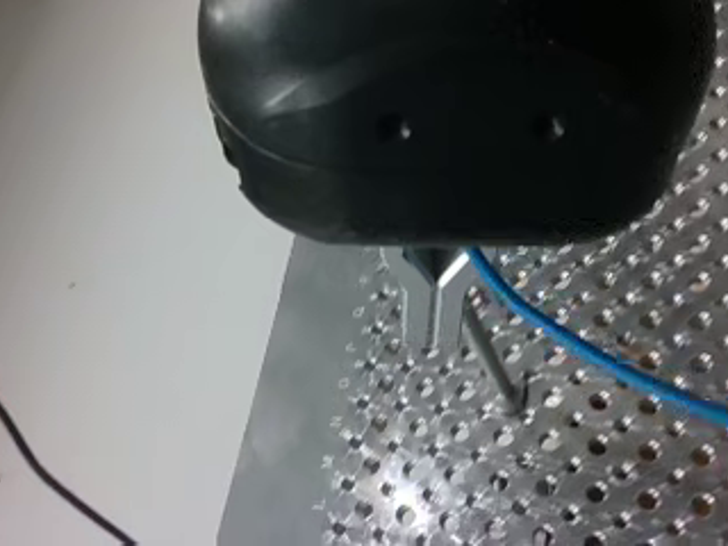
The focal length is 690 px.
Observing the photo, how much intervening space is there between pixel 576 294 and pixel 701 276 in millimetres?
55

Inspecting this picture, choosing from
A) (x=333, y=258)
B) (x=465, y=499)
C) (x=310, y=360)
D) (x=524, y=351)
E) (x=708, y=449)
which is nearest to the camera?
(x=708, y=449)

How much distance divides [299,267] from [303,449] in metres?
0.10

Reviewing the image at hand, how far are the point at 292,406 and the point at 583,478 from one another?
145 mm

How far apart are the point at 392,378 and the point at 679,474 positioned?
0.13m

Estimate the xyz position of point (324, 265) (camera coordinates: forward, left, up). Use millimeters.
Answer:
(387, 22, 4)

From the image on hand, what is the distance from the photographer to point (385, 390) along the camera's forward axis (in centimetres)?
34.1

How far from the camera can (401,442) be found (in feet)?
1.06

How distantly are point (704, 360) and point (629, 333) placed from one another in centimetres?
3.2

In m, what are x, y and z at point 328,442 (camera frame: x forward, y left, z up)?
(0.335, 0.017, -0.083)

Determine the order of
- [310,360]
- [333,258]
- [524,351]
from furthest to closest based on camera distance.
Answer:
[333,258], [310,360], [524,351]

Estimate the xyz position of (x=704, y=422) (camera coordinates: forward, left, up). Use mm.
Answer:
(284, -141, -62)

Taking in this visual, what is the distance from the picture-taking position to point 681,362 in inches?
11.68

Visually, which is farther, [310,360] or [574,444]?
[310,360]

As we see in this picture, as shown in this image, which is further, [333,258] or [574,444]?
[333,258]

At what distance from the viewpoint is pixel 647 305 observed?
12.33 inches

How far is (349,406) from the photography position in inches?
13.40

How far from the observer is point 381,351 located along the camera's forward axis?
34.9cm

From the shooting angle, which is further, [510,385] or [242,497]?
[242,497]

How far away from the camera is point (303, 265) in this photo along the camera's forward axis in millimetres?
391

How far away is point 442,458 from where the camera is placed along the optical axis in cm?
31.3

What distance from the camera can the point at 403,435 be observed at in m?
0.32

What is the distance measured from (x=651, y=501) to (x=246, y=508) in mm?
183
